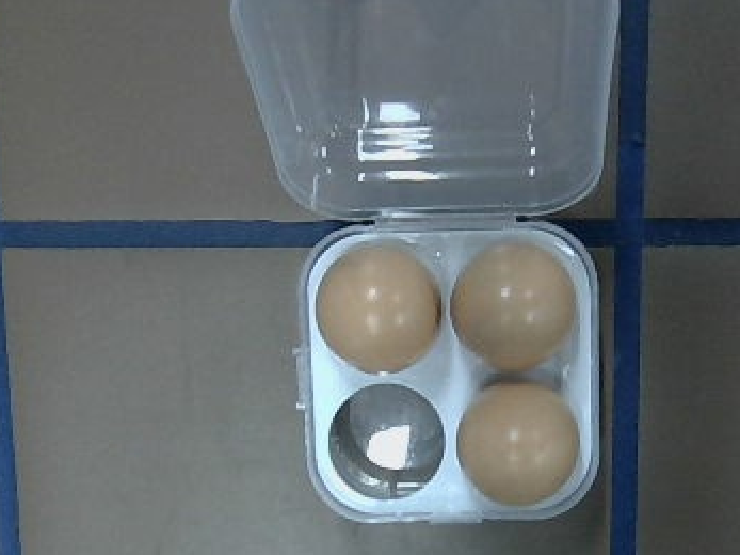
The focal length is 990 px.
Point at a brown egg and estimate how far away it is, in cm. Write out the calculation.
Position in the image: (519, 432)
Edges: (518, 383), (518, 504)
Apparent size = 504 - 383 = 121 px
Real size ≈ 4.1 cm
Depth = focal length × real size / apparent size = 990 × 4.1 / 121 = 33.5 cm
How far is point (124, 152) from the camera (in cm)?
36.6
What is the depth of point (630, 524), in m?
0.386
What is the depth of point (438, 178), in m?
0.341
